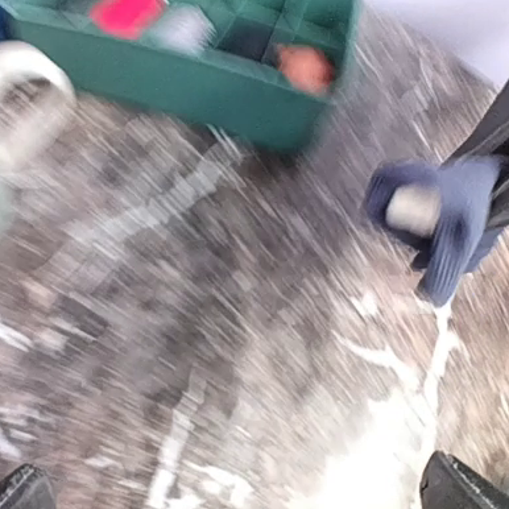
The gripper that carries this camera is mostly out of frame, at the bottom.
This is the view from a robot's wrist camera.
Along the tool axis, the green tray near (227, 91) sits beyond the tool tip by 29 cm.
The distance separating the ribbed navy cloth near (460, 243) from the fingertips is 12 cm.
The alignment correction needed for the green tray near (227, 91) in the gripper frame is 1 cm left and 6 cm up.
